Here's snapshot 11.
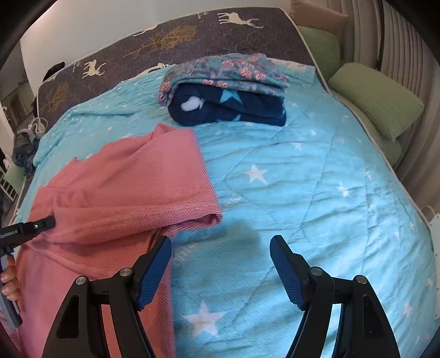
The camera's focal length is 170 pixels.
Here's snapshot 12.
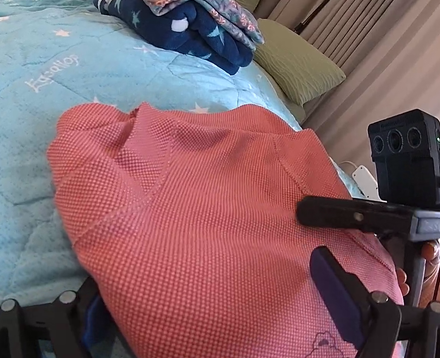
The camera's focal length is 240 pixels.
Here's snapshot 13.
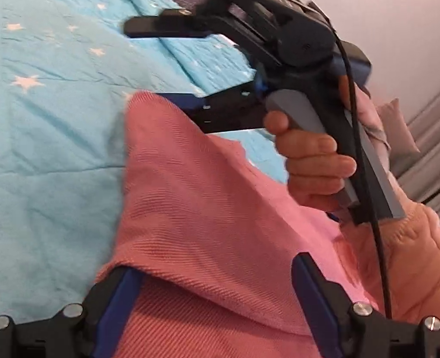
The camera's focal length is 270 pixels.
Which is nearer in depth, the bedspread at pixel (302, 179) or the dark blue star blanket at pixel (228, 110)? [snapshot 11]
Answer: The bedspread.
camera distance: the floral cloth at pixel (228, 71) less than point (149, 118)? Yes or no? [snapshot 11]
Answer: Yes.
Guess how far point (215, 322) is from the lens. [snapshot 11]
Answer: Approximately 9.5 centimeters.
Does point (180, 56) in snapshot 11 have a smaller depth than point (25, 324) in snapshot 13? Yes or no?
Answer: No.
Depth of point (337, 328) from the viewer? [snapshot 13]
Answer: Approximately 6.9 centimeters.
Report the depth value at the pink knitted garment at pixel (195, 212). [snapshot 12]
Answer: Approximately 10.4 centimeters.
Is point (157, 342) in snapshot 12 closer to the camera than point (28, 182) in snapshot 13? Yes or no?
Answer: Yes.
